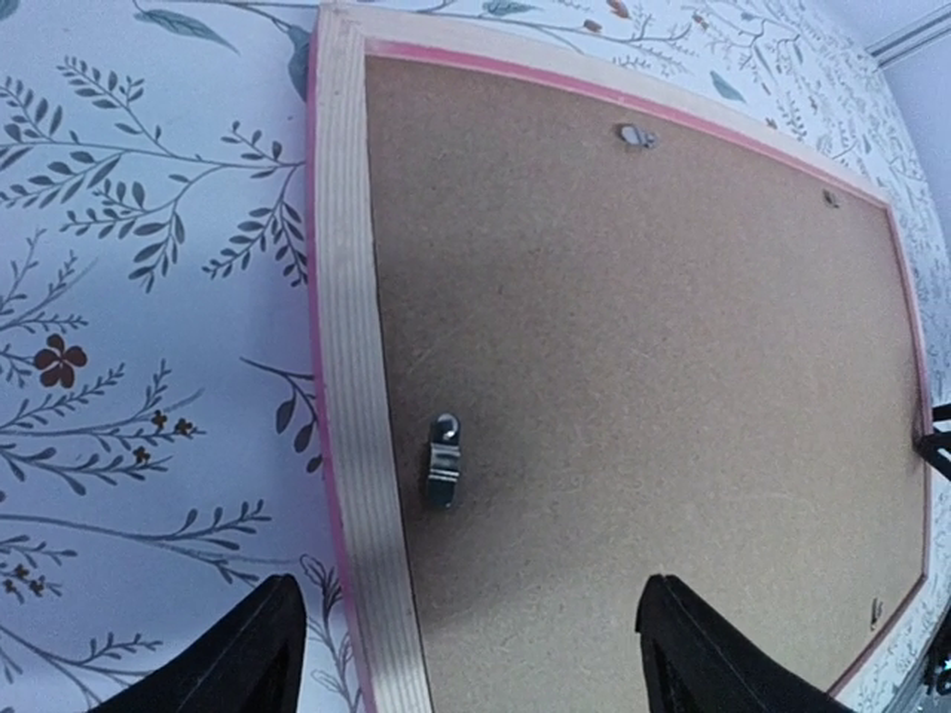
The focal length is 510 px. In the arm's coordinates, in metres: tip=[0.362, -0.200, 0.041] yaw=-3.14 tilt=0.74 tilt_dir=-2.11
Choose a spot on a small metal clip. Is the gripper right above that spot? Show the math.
Small metal clip: pixel (443, 474)
Spot straight below the gripper: (413, 564)
Offset right in the image: about 0.007 m
Offset up in the image: about 0.025 m
Image right, in the arm's axes = (cos(yaw), sin(yaw)) = (cos(-3.14), sin(-3.14)) = (-1.000, -0.002)
Image up, in the arm's axes = (-sin(yaw), cos(yaw)) = (0.002, -1.000)
Move = offset right * image right + offset up * image up = 0.007 * (-1.000, -0.002) + 0.025 * (0.002, -1.000) = (-0.007, -0.025) m
Target = tip + move = (0.362, -0.200) + (-0.007, -0.025) = (0.355, -0.225) m
Length of the move = sqrt((-0.007)^2 + (-0.025)^2) = 0.026 m
Lined up (within 0.02 m)? 0.026 >= 0.02, so no
